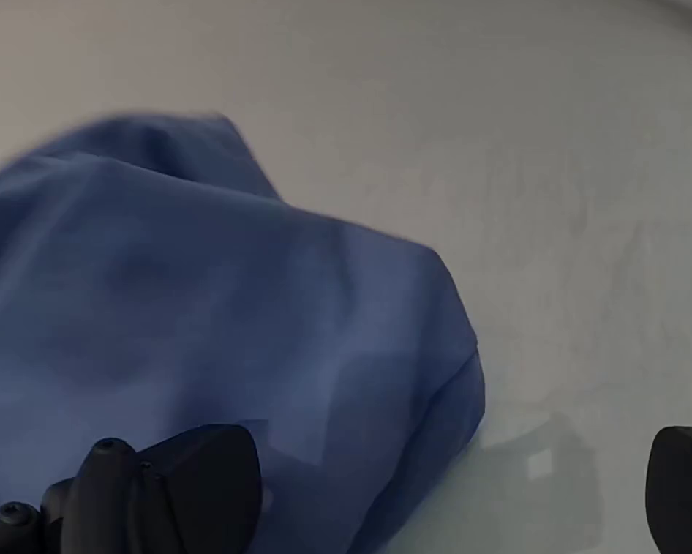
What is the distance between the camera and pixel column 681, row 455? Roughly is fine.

roughly 9 cm

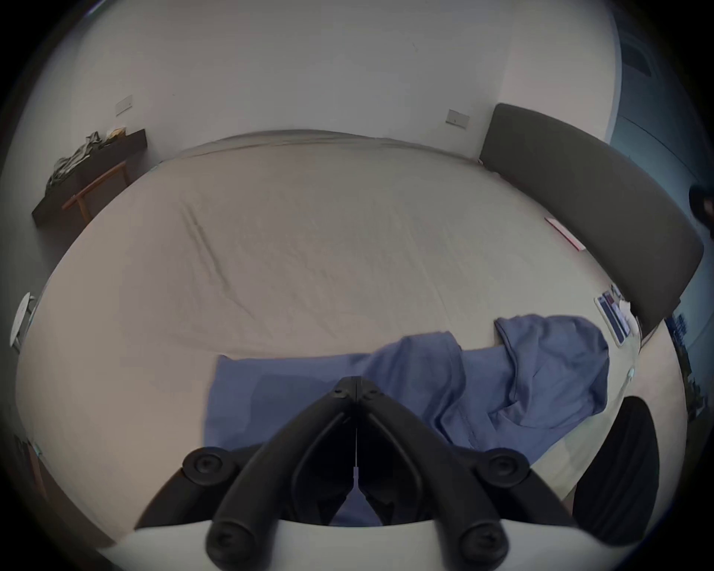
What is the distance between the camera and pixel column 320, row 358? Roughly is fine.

roughly 18 cm

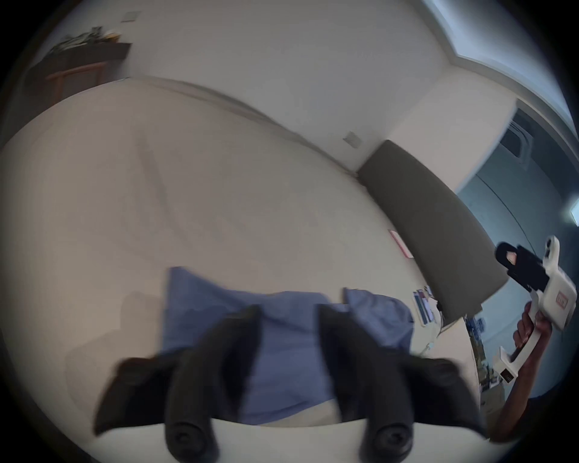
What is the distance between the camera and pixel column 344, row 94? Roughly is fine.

roughly 100 cm

